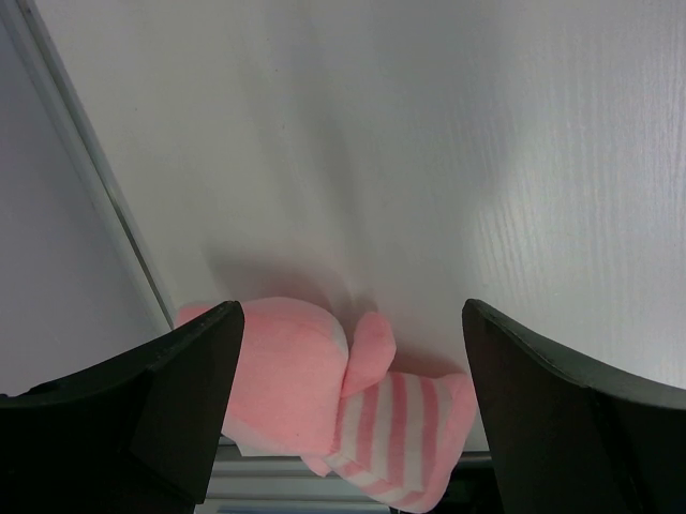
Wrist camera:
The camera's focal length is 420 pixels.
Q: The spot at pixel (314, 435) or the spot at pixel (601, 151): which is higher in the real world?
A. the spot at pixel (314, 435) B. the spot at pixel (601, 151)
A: A. the spot at pixel (314, 435)
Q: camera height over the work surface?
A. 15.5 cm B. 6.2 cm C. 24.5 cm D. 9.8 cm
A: C. 24.5 cm
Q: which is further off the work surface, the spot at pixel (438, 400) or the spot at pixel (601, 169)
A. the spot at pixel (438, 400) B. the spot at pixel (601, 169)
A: A. the spot at pixel (438, 400)
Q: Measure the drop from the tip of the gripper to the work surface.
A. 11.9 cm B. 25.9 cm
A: A. 11.9 cm
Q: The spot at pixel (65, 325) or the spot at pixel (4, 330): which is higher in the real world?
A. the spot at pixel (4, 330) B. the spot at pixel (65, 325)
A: A. the spot at pixel (4, 330)
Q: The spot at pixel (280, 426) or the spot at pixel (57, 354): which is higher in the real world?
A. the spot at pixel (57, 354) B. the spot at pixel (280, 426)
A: B. the spot at pixel (280, 426)
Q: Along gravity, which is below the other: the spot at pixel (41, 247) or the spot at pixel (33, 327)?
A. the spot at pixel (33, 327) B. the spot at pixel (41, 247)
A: B. the spot at pixel (41, 247)
